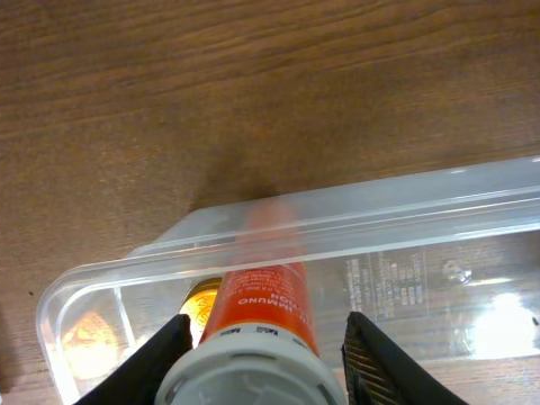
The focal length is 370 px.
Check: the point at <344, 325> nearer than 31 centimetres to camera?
Yes
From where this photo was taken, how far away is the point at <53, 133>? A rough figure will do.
Roughly 20 centimetres.
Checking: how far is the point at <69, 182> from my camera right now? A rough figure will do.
The depth is 20 centimetres.
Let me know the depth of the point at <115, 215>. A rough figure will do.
It's 21 centimetres away.
